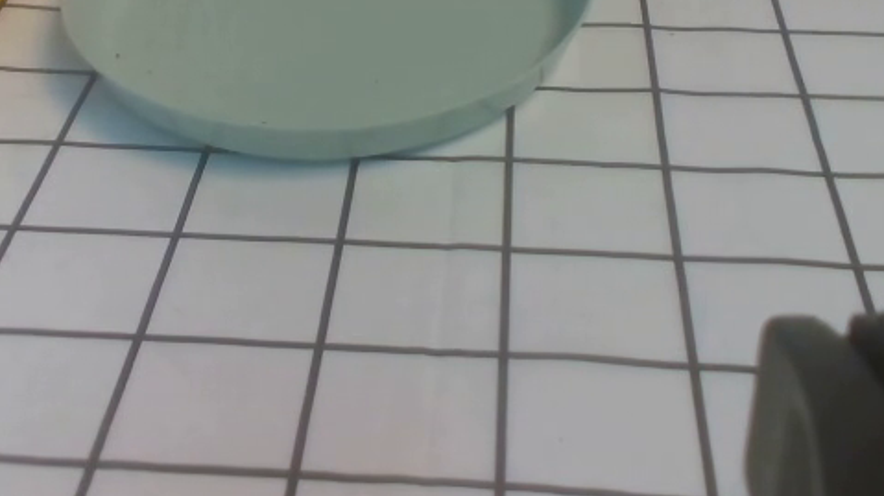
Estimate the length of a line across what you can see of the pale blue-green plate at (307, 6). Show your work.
Physical size ≈ 18.6 cm
Edge pixels: (63, 9), (584, 9)
Size in the image = 584 - 63 = 521 px
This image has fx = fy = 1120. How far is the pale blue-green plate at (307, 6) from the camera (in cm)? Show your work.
Distance from the camera = focal length × physical size / size in the image = 1120 × 18.6 / 521 = 40.0 cm
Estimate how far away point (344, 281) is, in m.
0.32
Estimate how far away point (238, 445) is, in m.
0.28
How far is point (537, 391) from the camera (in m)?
0.29
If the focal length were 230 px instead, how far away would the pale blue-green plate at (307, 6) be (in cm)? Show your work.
Distance from the camera = focal length × physical size / size in the image = 230 × 18.6 / 521 = 8.2 cm
